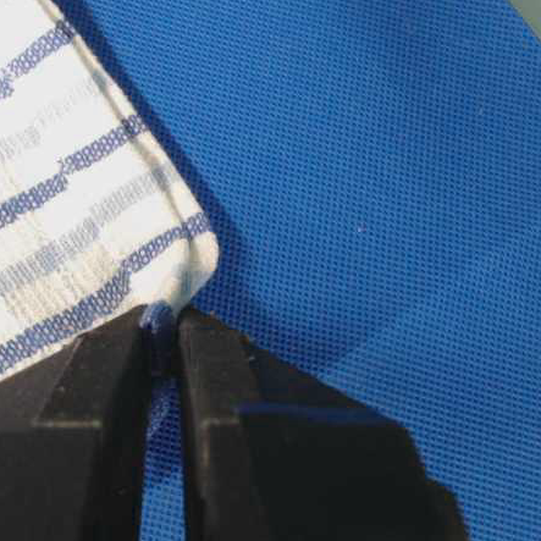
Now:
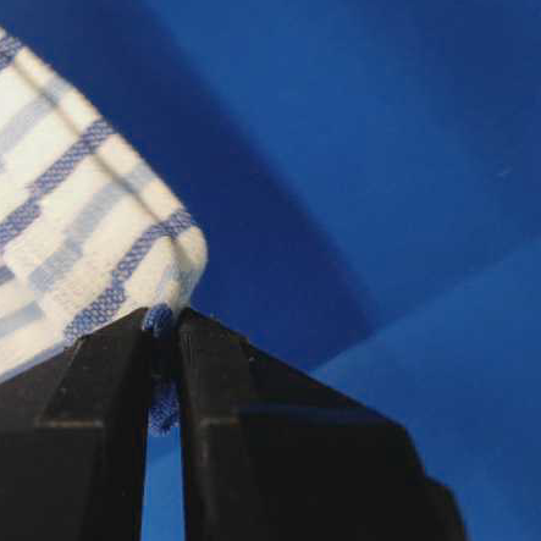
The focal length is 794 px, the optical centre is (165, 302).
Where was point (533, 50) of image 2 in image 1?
[419, 50]
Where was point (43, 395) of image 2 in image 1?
on the gripper
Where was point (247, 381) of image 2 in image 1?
on the gripper
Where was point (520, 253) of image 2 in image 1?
[405, 318]
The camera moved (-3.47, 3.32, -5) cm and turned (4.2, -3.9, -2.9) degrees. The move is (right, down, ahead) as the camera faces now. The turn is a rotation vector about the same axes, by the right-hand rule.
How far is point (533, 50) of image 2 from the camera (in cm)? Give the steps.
Same point in image 1: (419, 50)
Lens distortion: small
Without the rotation = (419, 50) rotated by (-4.2, 3.9, 2.9) degrees = (485, 122)
Disparity in y = 122 - 50 = 72 px
Pixels from centre = 122 - 302 = -180 px
Depth = (focal length · move down - pixels from centre · move ahead) / disparity = (794 · 3.32 - (-180) · (-5)) / 72 = (2636.08 - 900) / 72 = 1736.08 / 72 = 24.1 cm
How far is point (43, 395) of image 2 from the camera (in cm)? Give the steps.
Same point in image 1: it moves with the camera, so can't triangulate
Depth ≈ 9.6 cm
